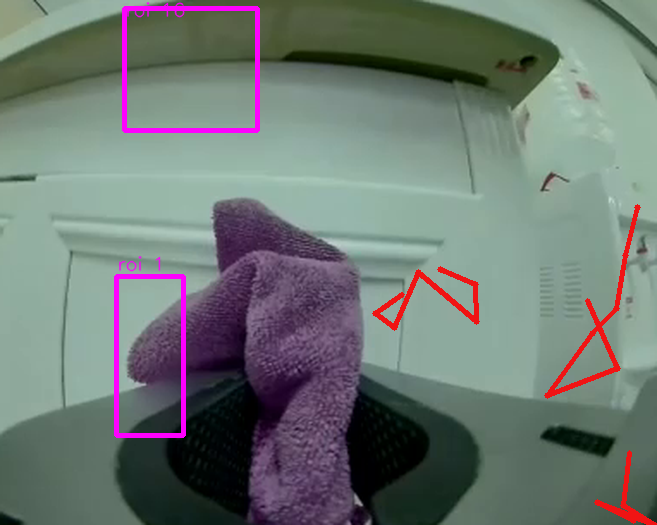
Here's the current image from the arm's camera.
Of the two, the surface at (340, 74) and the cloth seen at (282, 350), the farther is the surface at (340, 74).
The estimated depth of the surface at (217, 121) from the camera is 5.3 in.
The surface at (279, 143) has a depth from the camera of 5.4 in.
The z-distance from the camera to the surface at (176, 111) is 5.2 in.
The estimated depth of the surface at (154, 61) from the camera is 5.0 in.
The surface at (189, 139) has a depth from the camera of 5.2 in.
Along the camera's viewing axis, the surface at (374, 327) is 5.1 in out.
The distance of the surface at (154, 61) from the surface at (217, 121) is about 3.2 in.
